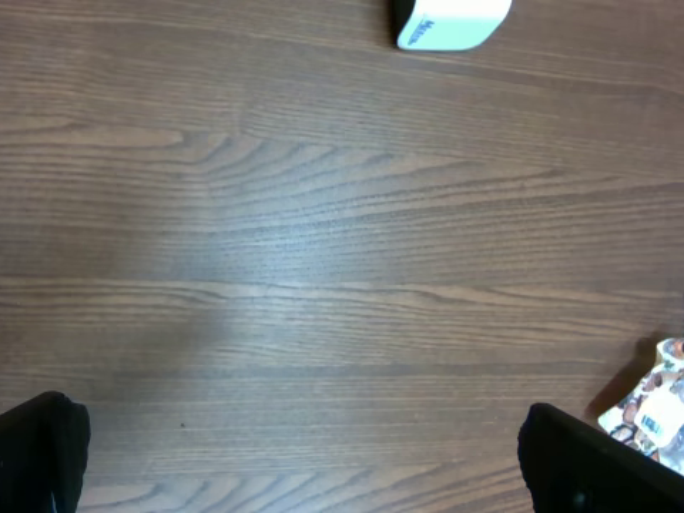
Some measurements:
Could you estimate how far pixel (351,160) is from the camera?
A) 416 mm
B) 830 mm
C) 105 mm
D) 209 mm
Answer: A
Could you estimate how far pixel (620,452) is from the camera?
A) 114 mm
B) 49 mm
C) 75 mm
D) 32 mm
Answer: C
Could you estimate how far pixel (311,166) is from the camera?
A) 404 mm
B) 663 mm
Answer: A
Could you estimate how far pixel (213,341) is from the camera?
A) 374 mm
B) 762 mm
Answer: A
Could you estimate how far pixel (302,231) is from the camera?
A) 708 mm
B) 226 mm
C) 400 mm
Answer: C
